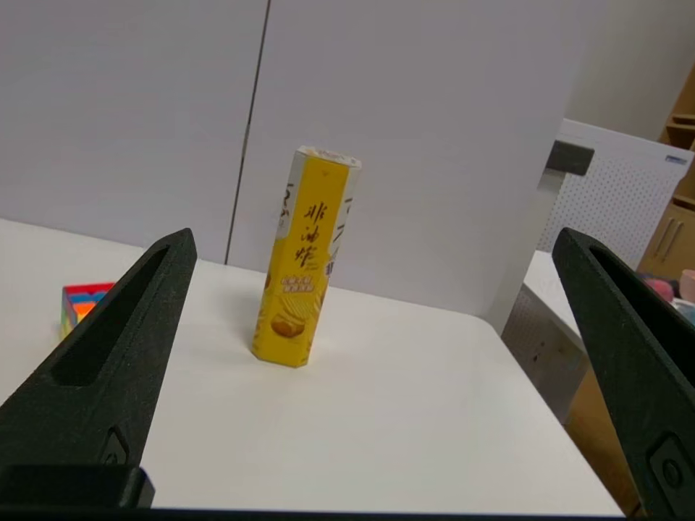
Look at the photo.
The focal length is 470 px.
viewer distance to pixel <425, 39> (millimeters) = 582
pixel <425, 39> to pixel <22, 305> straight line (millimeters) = 544
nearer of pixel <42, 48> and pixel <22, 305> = pixel <22, 305>
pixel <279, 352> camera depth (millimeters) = 471
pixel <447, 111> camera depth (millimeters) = 614
